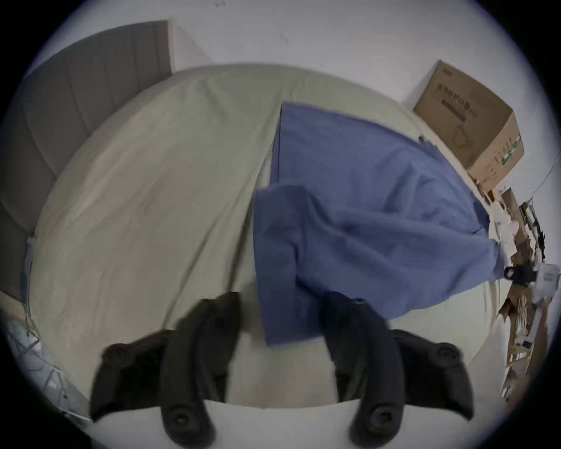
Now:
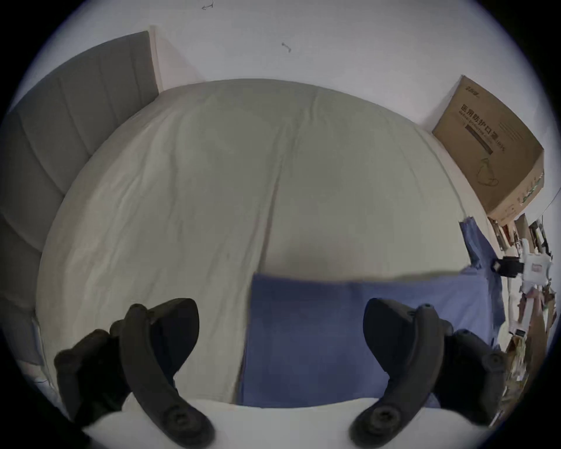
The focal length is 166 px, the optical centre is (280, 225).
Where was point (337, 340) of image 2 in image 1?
[344, 156]
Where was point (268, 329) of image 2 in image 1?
[297, 142]
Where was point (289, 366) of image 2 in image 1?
[315, 161]
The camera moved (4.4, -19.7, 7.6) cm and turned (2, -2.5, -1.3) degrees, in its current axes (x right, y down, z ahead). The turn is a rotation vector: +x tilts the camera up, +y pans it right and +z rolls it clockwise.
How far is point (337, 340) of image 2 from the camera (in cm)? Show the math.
Same point in image 1: (344, 156)
Lens distortion: too large to triangulate
Estimated depth ≈ 12.9 cm
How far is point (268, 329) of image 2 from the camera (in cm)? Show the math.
Same point in image 1: (297, 142)
Lens distortion: too large to triangulate
Estimated depth ≈ 13.1 cm
